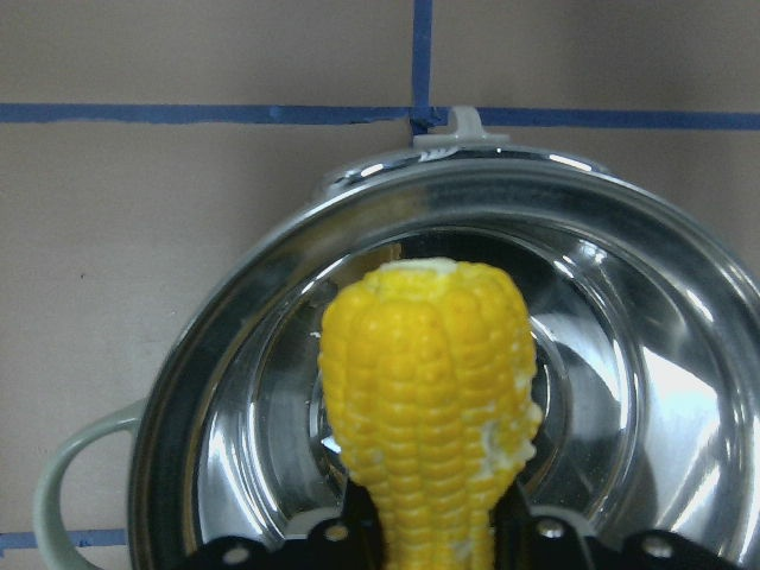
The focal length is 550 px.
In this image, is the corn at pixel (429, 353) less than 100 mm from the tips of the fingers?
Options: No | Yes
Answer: Yes
